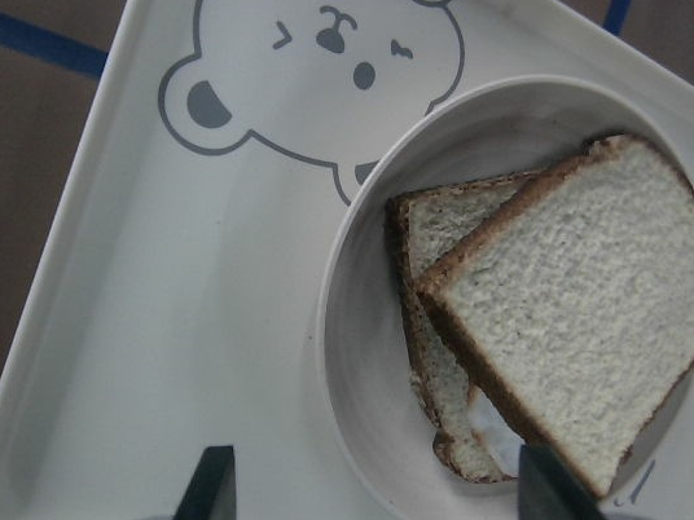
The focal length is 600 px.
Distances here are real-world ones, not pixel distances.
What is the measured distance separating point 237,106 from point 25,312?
0.101m

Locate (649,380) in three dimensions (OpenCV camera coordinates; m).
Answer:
(0.124, 0.050, 0.250)

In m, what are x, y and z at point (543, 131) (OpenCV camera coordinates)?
(0.083, -0.055, 0.258)

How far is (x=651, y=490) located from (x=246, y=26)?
310mm

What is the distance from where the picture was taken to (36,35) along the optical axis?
191 millimetres

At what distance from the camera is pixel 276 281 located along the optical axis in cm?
23.1

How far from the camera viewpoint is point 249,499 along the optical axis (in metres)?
0.237

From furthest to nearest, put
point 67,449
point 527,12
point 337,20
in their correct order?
point 527,12 → point 337,20 → point 67,449

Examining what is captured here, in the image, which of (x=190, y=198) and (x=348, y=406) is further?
(x=348, y=406)

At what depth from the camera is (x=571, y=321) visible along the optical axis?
23.4 cm

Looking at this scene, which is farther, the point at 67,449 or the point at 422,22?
the point at 422,22

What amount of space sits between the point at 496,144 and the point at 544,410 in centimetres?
10.9

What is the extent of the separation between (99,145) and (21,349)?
0.237 feet

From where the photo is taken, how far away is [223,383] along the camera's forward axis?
22.7 cm

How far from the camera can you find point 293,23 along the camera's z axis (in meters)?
0.223

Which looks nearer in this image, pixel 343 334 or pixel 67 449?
pixel 67 449

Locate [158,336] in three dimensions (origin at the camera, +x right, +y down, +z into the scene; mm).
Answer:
(-68, 28, 216)

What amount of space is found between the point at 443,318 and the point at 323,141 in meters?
0.082

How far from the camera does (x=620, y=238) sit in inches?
9.59

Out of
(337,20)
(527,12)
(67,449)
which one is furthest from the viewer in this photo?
(527,12)

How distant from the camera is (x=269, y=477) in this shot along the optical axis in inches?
9.42

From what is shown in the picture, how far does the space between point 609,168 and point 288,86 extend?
13.1 centimetres

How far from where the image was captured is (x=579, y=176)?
236 mm
